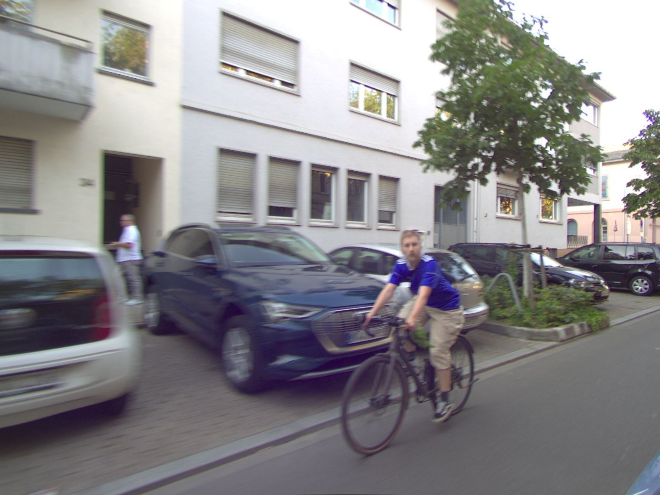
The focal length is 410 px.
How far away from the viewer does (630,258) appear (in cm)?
1283

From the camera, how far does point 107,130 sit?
28.0 ft

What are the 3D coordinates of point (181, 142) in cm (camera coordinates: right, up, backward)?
(-336, 230, -942)

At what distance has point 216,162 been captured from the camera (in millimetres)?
9907

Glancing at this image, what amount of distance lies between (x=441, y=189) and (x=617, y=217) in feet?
113

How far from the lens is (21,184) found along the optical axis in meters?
7.77

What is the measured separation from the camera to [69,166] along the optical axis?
8.14 metres

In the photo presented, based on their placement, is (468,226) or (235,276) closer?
(235,276)

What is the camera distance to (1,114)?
7499mm

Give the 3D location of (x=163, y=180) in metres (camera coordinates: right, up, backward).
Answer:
(-3.67, 1.42, -9.21)

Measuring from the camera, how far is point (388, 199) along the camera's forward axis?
13.7 m

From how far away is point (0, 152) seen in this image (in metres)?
7.57

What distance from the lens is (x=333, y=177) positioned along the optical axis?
40.4 feet

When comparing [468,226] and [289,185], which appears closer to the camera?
[289,185]

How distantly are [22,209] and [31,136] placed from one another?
1313 millimetres

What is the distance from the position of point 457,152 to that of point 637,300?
6976mm

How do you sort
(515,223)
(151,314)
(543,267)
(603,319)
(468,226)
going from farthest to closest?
(515,223) → (468,226) → (543,267) → (603,319) → (151,314)

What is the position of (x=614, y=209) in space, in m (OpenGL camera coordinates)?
(24.66, 3.18, -34.43)

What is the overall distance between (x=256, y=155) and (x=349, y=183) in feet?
14.1

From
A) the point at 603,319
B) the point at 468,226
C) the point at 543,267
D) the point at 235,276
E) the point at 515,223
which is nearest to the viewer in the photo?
the point at 235,276

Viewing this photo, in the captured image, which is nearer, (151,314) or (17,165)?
(151,314)

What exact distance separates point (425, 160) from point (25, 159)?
7332 mm

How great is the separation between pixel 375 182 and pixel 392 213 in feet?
4.96
